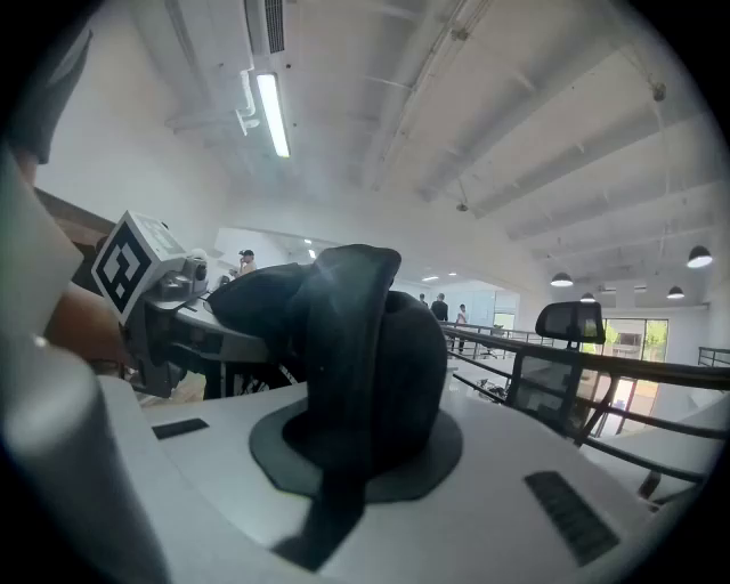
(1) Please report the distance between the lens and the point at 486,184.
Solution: It's about 260.7cm away.
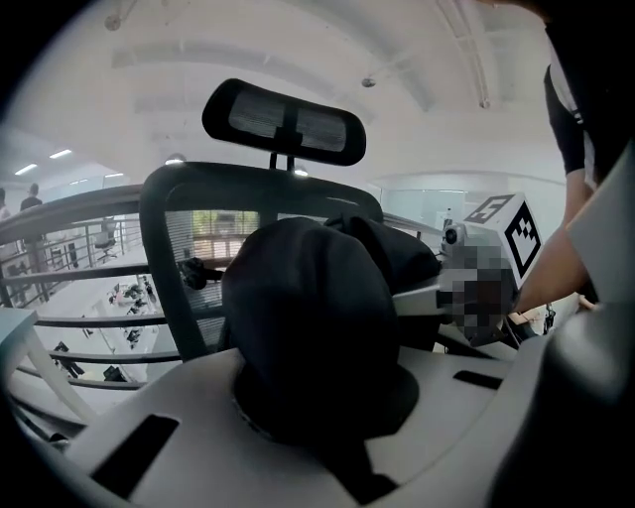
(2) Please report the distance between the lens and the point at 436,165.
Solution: It's about 225.0cm away.
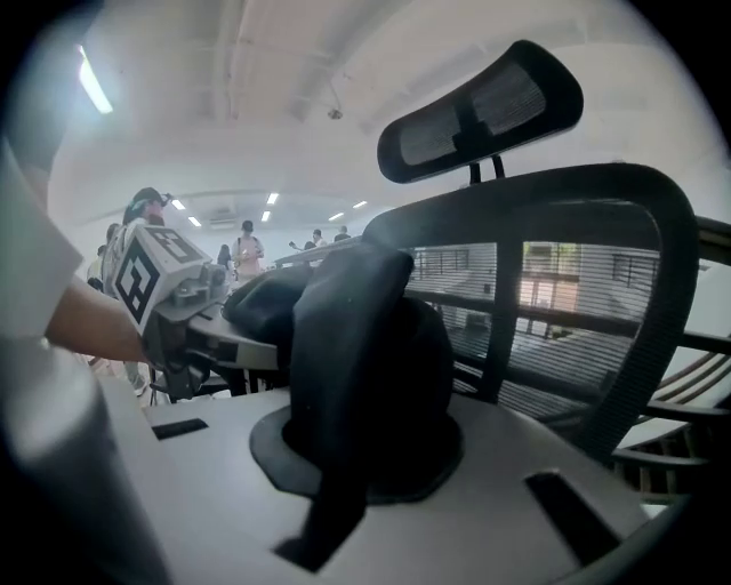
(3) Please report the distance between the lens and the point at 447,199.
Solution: It's about 25.6cm away.
